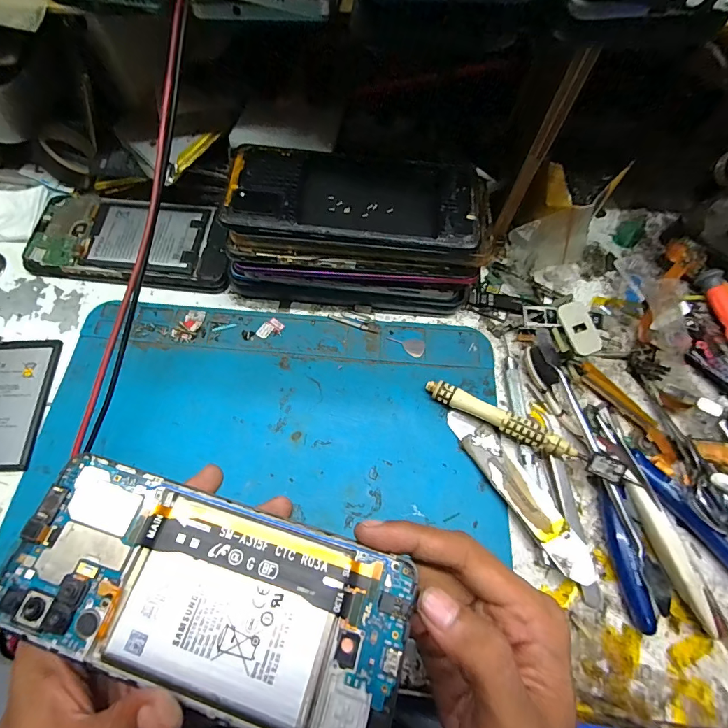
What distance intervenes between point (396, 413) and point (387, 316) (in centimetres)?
7.7

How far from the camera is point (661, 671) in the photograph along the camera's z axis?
0.213 meters

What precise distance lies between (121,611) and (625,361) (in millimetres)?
332

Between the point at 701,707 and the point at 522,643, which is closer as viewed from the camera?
the point at 522,643

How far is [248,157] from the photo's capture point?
26.3 centimetres

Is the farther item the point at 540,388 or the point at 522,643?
the point at 540,388

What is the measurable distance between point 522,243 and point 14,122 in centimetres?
39.3

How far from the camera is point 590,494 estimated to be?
0.255 metres

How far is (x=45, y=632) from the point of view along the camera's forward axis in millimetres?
127

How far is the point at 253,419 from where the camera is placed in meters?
0.257

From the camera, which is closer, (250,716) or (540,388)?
(250,716)

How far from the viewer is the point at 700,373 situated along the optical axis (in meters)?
0.302

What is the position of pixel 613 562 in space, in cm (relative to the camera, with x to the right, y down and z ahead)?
(14.0, 11.4, 23.4)

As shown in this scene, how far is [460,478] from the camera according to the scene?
0.250 metres

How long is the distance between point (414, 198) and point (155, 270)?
7.47 inches

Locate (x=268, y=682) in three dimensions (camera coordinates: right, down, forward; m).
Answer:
(-0.033, 0.109, 0.125)

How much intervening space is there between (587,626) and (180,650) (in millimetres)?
209

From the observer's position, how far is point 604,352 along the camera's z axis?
12.02 inches

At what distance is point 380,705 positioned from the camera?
12.8cm

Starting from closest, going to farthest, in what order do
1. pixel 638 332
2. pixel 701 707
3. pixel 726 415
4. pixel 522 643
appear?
pixel 522 643 < pixel 701 707 < pixel 726 415 < pixel 638 332

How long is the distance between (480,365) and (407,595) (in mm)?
179

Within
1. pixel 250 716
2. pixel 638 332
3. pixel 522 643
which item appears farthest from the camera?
pixel 638 332

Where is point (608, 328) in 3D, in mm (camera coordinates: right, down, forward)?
(175, -24, 315)
